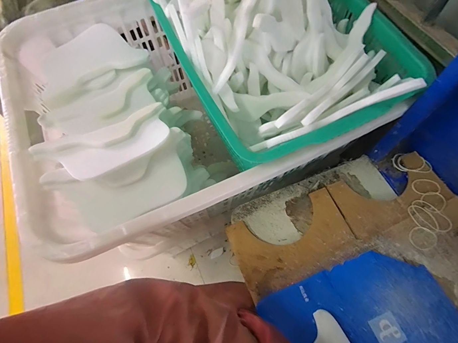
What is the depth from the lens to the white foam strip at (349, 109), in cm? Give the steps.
Edges: (249, 147), (423, 79)
Actual span across the line of sight ≈ 31.3 cm
Span in pixels = √((423 − 249)² + (147 − 79)²) = 187 px
Focal length ≈ 250 px
Distance from the camera = focal length × actual span / span in pixels = 250 × 31.3 / 187 = 41.8 cm
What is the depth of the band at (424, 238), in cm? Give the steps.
Edges: (408, 238), (437, 238)
Actual span across the line of sight ≈ 6.0 cm
Span in pixels = 437 − 408 = 29 px
Distance from the camera = focal length × actual span / span in pixels = 250 × 6.0 / 29 = 51.7 cm
